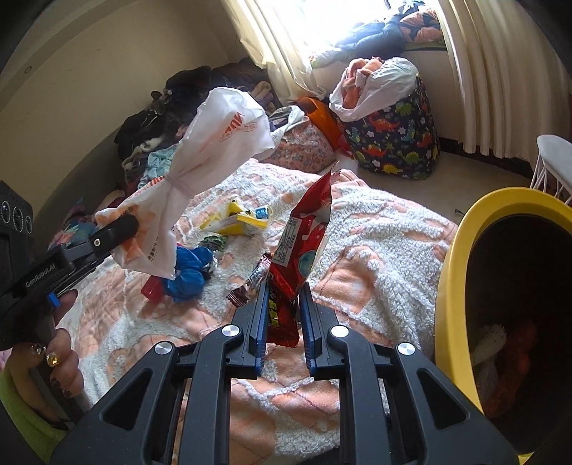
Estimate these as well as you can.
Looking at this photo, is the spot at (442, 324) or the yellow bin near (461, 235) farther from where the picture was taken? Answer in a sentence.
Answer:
Of the spot at (442, 324) and the yellow bin near (461, 235), the more distant from the viewpoint is the yellow bin near (461, 235).
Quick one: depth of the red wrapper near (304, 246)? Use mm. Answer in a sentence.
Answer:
From the lens, the red wrapper near (304, 246) is about 118 mm away.
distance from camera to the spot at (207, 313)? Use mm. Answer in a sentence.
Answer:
From the lens, the spot at (207, 313) is about 229 mm away.
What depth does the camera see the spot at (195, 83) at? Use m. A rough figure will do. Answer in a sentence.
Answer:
The spot at (195, 83) has a depth from the camera of 1.30 m.
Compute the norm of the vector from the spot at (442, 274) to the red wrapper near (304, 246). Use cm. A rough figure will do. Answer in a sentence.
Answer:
The segment joining the spot at (442, 274) and the red wrapper near (304, 246) has a length of 11 cm.
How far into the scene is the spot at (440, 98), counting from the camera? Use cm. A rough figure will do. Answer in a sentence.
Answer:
The spot at (440, 98) appears at a camera distance of 78 cm.
